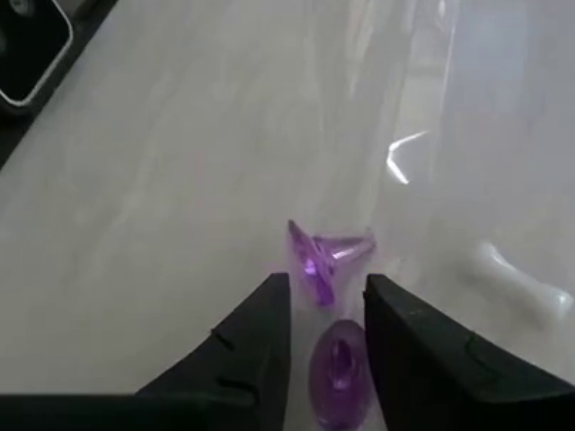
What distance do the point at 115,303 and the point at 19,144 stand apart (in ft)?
0.259

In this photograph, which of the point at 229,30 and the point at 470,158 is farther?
the point at 229,30

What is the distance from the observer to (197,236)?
13.2 centimetres

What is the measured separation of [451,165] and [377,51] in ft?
0.182

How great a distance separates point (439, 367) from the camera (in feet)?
0.219

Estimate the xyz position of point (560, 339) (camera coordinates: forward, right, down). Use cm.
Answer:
(10.3, 6.2, 2.8)

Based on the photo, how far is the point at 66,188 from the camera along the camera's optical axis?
0.149 m

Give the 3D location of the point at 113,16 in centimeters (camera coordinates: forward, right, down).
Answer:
(19.9, -7.5, -8.5)

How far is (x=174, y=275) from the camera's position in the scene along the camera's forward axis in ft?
0.414

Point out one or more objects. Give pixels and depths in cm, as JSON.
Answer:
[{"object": "small white trinket", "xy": [524, 285], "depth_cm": 11.1}, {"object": "purple trinket", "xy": [338, 374], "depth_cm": 10.3}]

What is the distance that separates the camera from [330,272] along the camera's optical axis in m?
0.117

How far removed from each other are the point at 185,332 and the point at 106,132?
8.1cm

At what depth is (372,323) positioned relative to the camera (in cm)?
9.8

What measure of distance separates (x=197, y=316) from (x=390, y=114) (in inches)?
3.34

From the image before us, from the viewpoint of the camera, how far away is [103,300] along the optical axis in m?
0.125

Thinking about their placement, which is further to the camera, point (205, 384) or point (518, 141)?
point (518, 141)

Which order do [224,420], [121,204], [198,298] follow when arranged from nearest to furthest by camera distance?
1. [224,420]
2. [198,298]
3. [121,204]

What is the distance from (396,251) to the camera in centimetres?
12.0
